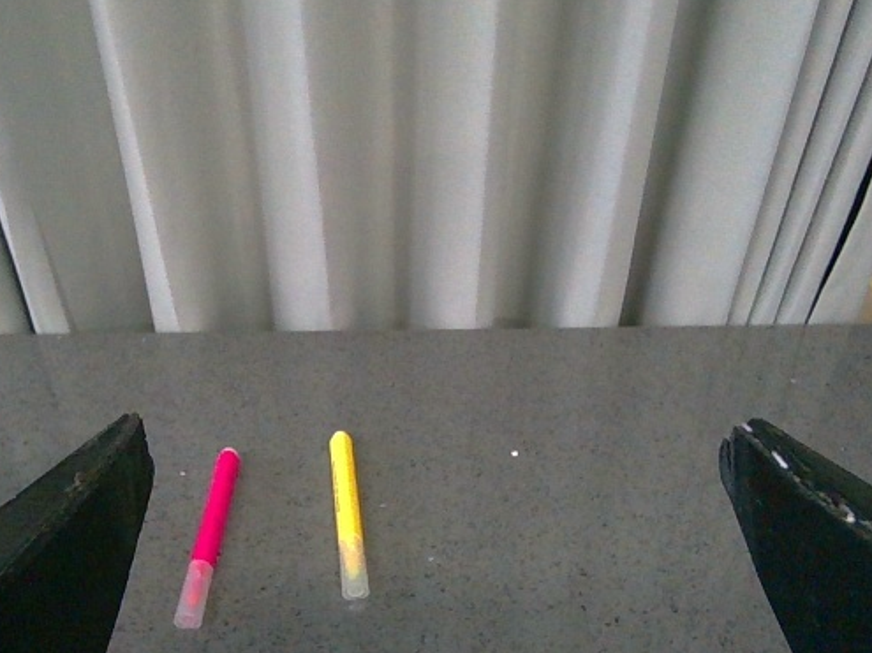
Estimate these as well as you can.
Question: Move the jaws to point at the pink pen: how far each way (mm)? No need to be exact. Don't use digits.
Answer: left one hundred nine millimetres, down two hundred eighty-eight millimetres

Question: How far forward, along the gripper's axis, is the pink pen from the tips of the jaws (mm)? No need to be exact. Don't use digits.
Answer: two hundred ten millimetres

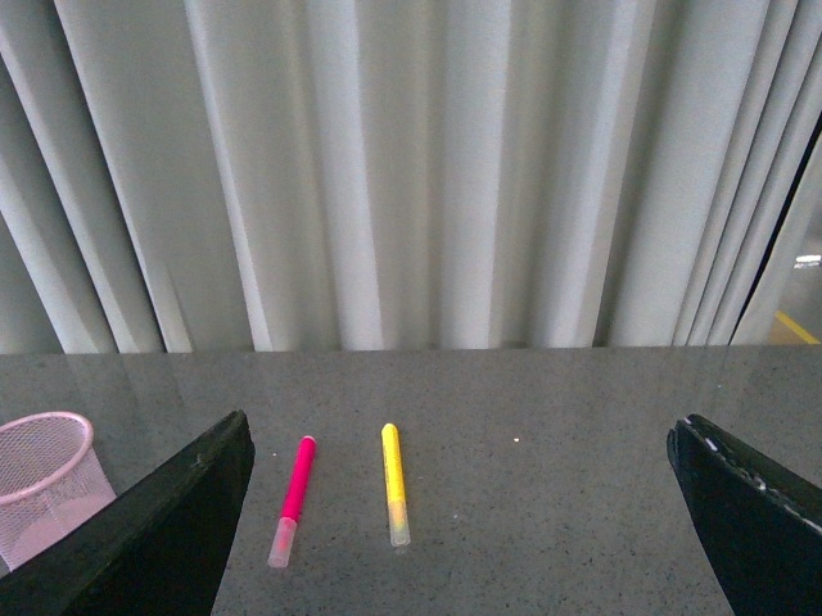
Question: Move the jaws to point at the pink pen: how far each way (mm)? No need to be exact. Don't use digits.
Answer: left one hundred ten millimetres, down two hundred eighty-eight millimetres

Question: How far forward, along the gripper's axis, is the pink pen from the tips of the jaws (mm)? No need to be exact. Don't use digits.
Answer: two hundred sixteen millimetres

